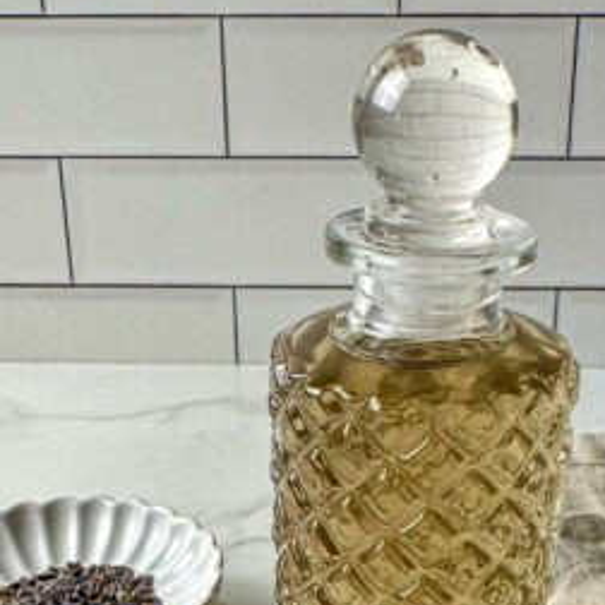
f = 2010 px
**Let me know whether the round stopper knob at (435, 121) is farther from the camera than 1000 mm. (yes/no)**
no

**What is the true 3D distance from the glass decanter at (416, 507) to the bottle neck at (426, 308)?**
around 53 mm

**Please report the distance between the lens and the glass decanter at (416, 507).**
around 533 mm

